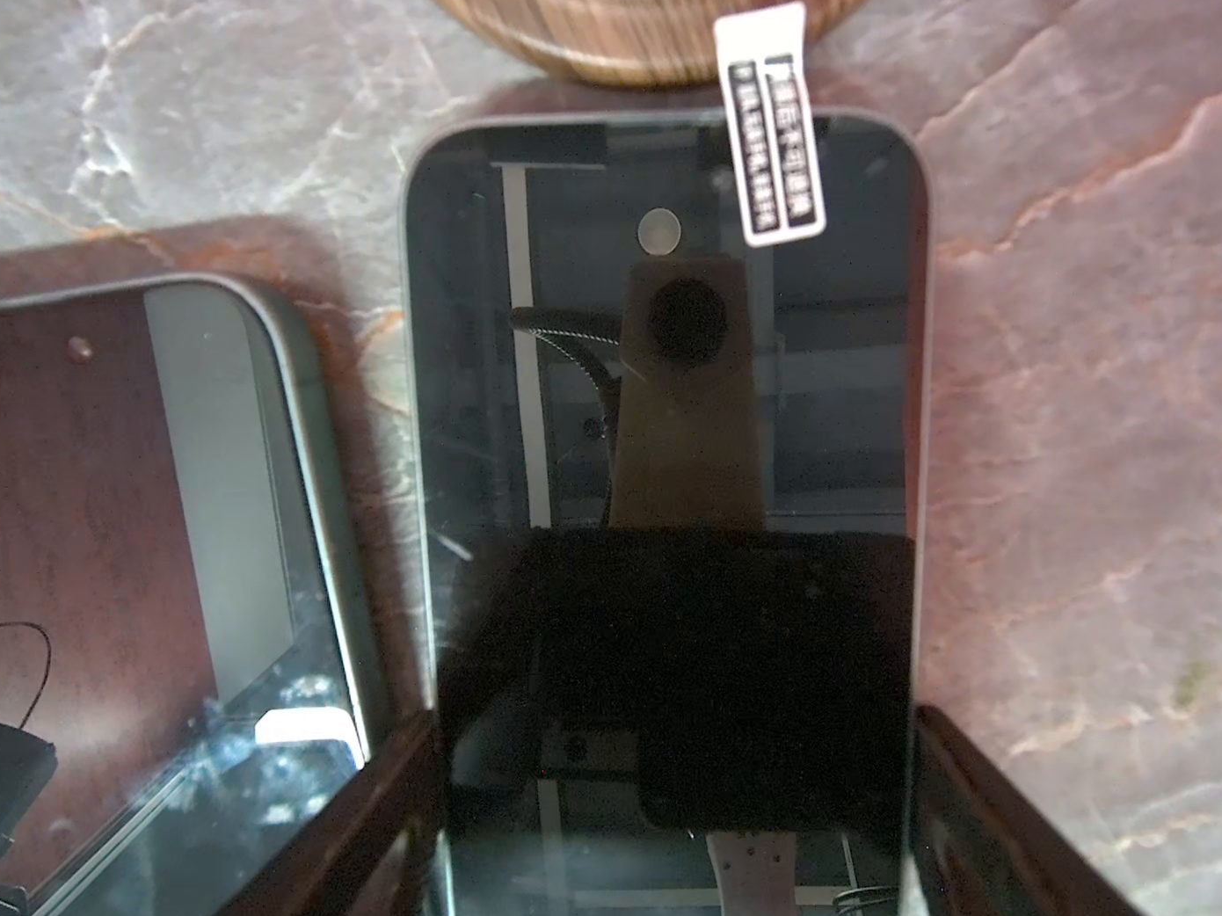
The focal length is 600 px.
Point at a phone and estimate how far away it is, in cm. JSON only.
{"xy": [667, 383], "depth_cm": 8.2}
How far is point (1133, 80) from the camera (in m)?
0.09
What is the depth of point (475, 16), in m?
0.08
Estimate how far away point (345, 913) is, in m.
0.07
